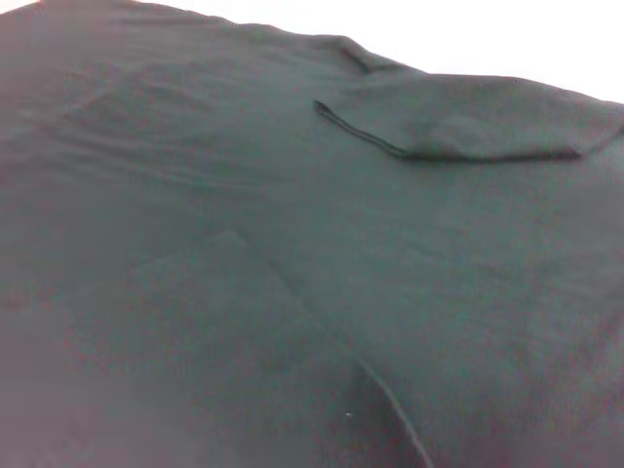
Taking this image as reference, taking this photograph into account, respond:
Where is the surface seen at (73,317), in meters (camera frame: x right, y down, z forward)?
(-0.113, 0.039, 0.293)

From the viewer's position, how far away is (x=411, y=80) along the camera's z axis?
0.487m

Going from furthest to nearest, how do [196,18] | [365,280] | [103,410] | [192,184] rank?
1. [196,18]
2. [192,184]
3. [365,280]
4. [103,410]

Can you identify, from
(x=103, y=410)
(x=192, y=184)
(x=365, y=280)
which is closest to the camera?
(x=103, y=410)

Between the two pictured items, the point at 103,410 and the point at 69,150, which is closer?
the point at 103,410

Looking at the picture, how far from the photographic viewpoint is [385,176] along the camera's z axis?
1.270ft

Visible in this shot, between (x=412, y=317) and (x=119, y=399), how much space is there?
0.139 meters

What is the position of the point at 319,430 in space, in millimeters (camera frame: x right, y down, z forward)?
(6, 78, 242)

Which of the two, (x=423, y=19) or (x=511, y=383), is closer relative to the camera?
(x=511, y=383)

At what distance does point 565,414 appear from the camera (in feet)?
0.807

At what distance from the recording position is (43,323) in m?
0.289

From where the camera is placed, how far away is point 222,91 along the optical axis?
486 millimetres

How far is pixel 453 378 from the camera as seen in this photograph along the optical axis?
261mm

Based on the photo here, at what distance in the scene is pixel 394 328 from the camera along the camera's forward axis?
28.4 cm

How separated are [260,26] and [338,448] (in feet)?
1.526

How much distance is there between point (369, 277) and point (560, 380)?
0.334 feet

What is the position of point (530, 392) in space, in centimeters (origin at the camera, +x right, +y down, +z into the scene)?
(9.6, 6.6, 25.5)

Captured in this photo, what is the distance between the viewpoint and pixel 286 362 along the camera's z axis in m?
0.269

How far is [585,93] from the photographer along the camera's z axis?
0.487 meters

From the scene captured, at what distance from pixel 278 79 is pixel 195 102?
7.7 centimetres

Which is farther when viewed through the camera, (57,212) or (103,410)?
(57,212)

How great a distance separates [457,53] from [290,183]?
0.264 metres

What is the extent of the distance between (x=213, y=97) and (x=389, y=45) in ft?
0.636
